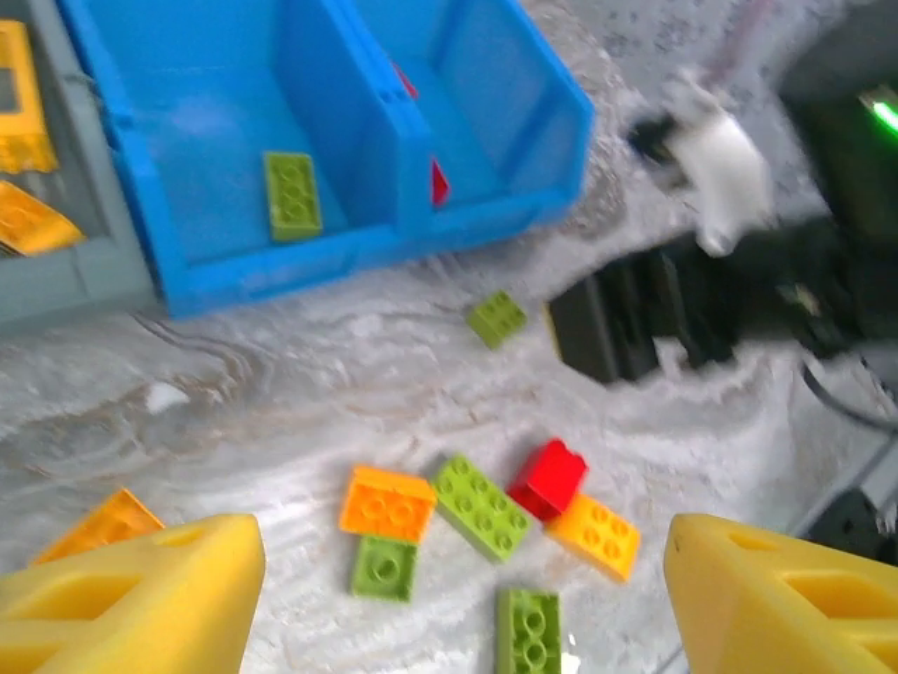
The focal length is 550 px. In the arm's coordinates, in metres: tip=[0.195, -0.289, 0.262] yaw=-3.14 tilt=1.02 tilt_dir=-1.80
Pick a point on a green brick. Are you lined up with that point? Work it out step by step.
Green brick: pixel (474, 506)
Going straight down, the gripper lands at: (304, 621)
Gap right in the image ≈ 0.089 m
Gap up in the image ≈ 0.063 m
Image right, in the arm's axes = (cos(yaw), sin(yaw)) = (cos(-3.14), sin(-3.14)) = (-1.000, -0.002)
Image up, in the arm's axes = (-sin(yaw), cos(yaw)) = (0.002, -1.000)
Move = gap right × image right + gap up × image up = 0.089 × (-1.000, -0.002) + 0.063 × (0.002, -1.000) = (-0.089, -0.063) m
Goal = tip + move = (0.195, -0.289) + (-0.089, -0.063) = (0.106, -0.352) m
Length of the move = √((-0.089)² + (-0.063)²) = 0.109 m
Lined up (within 0.02 m)? 0.109 ≥ 0.02, so no
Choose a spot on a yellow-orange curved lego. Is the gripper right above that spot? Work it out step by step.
Yellow-orange curved lego: pixel (25, 148)
Going straight down, the gripper lands at: (304, 621)
Gap right in the image ≈ -0.204 m
Gap up in the image ≈ 0.248 m
Image right, in the arm's axes = (cos(yaw), sin(yaw)) = (cos(-3.14), sin(-3.14)) = (-1.000, -0.002)
Image up, in the arm's axes = (-sin(yaw), cos(yaw)) = (0.002, -1.000)
Move = gap right × image right + gap up × image up = -0.204 × (-1.000, -0.002) + 0.248 × (0.002, -1.000) = (0.204, -0.248) m
Goal = tip + move = (0.195, -0.289) + (0.204, -0.248) = (0.399, -0.537) m
Length of the move = √(0.204² + (-0.248)²) = 0.321 m
Lined up (within 0.02 m)? 0.321 ≥ 0.02, so no
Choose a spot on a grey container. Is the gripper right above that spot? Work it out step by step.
Grey container: pixel (86, 280)
Going straight down, the gripper lands at: (304, 621)
Gap right in the image ≈ -0.137 m
Gap up in the image ≈ 0.148 m
Image right, in the arm's axes = (cos(yaw), sin(yaw)) = (cos(-3.14), sin(-3.14)) = (-1.000, -0.002)
Image up, in the arm's axes = (-sin(yaw), cos(yaw)) = (0.002, -1.000)
Move = gap right × image right + gap up × image up = -0.137 × (-1.000, -0.002) + 0.148 × (0.002, -1.000) = (0.137, -0.148) m
Goal = tip + move = (0.195, -0.289) + (0.137, -0.148) = (0.332, -0.437) m
Length of the move = √(0.137² + (-0.148)²) = 0.202 m
Lined up (within 0.02 m)? 0.202 ≥ 0.02, so no
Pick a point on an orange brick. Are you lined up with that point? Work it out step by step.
Orange brick: pixel (387, 504)
Going straight down, the gripper lands at: (304, 621)
Gap right in the image ≈ 0.035 m
Gap up in the image ≈ 0.058 m
Image right, in the arm's axes = (cos(yaw), sin(yaw)) = (cos(-3.14), sin(-3.14)) = (-1.000, -0.002)
Image up, in the arm's axes = (-sin(yaw), cos(yaw)) = (0.002, -1.000)
Move = gap right × image right + gap up × image up = 0.035 × (-1.000, -0.002) + 0.058 × (0.002, -1.000) = (-0.035, -0.058) m
Goal = tip + move = (0.195, -0.289) + (-0.035, -0.058) = (0.160, -0.347) m
Length of the move = √((-0.035)² + (-0.058)²) = 0.068 m
Lined up (within 0.02 m)? 0.068 ≥ 0.02, so no
